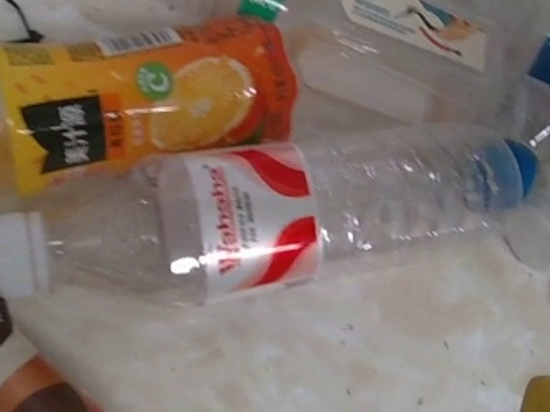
Question: How far back from the lens is the surface at 511,294?
Answer: 13.6 inches

Question: Relative to the camera, is the surface at 501,99 nearer than the surface at 276,145? (Y/N)
Answer: N

Question: Judging by depth only, is the surface at 365,35 nearer to the viewer than the surface at 2,169? (Y/N)
Answer: N

Question: is the camera less than 6 inches away from the surface at 440,299
(Y/N)
Answer: N

Question: So how far away from us is the surface at 20,168 in this picture?
Answer: 9.3 inches

Question: Could you tell me how far apart the surface at 365,35 and the surface at 20,168 really are?
Answer: 6.5 inches

Question: how far the surface at 501,99 from the surface at 276,145
Answer: 5.2 inches

